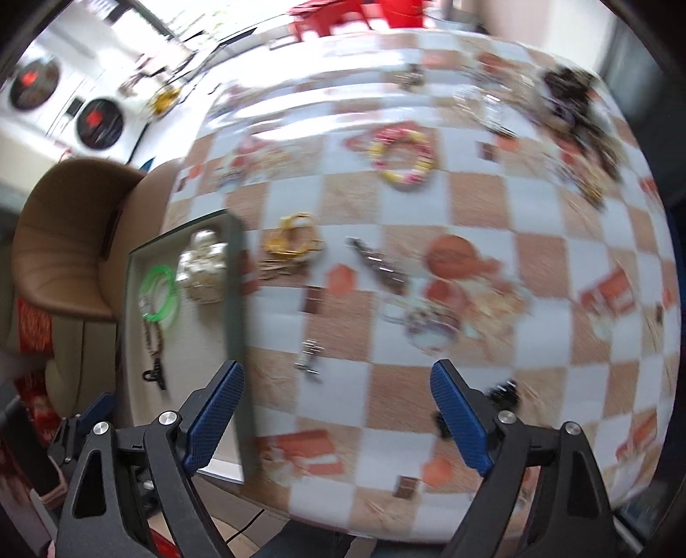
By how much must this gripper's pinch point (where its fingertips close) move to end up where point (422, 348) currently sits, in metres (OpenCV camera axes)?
(0.073, 0.010, 0.086)

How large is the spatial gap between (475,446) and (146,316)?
1.205ft

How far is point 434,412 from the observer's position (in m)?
0.203

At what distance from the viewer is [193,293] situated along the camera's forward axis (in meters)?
0.263

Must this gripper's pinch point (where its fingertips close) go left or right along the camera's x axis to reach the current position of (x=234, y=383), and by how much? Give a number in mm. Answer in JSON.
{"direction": "left", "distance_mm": 44}

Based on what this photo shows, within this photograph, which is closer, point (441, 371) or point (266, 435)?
point (441, 371)

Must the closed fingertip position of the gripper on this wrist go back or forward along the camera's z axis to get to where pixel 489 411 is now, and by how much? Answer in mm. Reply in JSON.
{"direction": "back", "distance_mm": 57}

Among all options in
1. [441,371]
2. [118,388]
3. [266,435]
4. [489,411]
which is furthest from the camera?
[118,388]

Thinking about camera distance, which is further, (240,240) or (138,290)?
(138,290)

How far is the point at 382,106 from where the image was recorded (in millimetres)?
265

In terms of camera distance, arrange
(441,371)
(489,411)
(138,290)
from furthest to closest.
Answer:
(138,290) → (441,371) → (489,411)

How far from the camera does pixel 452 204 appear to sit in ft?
0.742

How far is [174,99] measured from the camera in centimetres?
144.7

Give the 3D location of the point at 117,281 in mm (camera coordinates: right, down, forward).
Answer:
(-615, -35, 555)

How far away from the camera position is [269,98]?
12.68 inches

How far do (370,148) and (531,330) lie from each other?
0.248 metres

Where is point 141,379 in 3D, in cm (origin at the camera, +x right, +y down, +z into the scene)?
(-28.5, 12.6, 29.5)

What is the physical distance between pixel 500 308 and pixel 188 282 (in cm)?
30.9

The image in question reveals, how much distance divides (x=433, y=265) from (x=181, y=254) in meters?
0.305

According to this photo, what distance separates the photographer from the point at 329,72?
0.297 meters

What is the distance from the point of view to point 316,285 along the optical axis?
25.2 centimetres

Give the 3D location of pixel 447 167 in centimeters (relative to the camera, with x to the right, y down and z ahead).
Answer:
(11.5, -13.0, 23.3)

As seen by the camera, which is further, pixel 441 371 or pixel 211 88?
pixel 211 88

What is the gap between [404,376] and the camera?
8.49 inches

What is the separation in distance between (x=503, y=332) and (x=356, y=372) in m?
0.137

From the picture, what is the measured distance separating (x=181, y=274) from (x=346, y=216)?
0.191 m

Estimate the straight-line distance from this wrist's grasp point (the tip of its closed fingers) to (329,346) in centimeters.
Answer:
11.0
